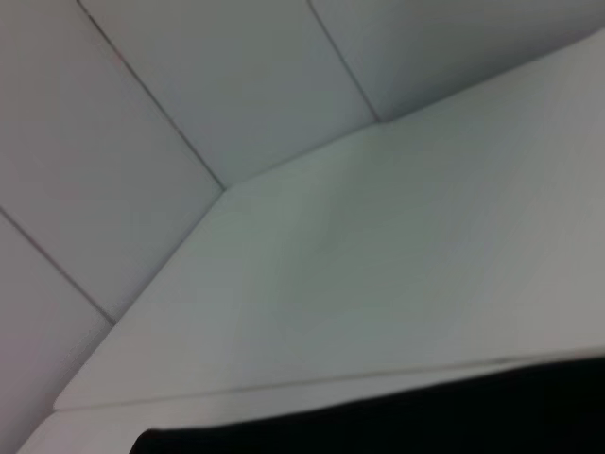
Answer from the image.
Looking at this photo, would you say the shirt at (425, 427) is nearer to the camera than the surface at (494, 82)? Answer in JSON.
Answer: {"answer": true}
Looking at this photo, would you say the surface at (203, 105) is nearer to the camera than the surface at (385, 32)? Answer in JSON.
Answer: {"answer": false}
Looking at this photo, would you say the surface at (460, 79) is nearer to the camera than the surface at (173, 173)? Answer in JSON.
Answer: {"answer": true}
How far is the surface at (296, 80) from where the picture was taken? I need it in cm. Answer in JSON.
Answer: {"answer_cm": 96.9}
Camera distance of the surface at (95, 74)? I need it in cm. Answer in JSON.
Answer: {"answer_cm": 100.9}
